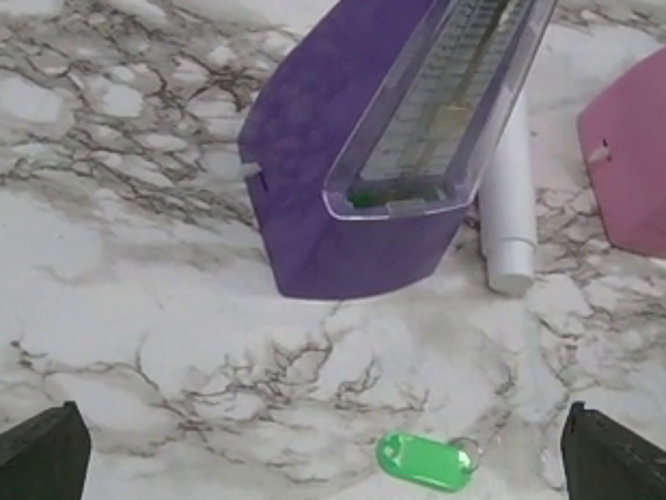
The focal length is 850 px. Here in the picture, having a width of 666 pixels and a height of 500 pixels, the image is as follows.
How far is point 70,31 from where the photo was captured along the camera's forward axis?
0.464 meters

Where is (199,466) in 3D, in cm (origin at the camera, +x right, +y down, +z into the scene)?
(-5.9, 9.7, 37.2)

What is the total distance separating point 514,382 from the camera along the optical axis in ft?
1.475

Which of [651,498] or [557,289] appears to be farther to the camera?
[557,289]

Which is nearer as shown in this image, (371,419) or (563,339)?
(371,419)

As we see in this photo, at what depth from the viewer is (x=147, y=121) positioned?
45.3 centimetres

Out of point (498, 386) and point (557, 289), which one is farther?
point (557, 289)

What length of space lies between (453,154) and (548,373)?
146mm

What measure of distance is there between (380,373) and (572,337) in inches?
4.94

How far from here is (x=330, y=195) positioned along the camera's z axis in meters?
0.385

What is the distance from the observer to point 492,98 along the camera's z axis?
1.203 ft

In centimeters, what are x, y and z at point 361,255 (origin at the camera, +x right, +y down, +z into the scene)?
(1.4, 0.3, 41.0)

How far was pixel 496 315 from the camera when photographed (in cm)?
46.7

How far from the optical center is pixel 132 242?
16.34 inches

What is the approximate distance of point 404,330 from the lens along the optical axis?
1.450ft

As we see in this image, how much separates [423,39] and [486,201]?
16.8 centimetres

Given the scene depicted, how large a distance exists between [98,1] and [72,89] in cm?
6.4

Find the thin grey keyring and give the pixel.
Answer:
(466,451)
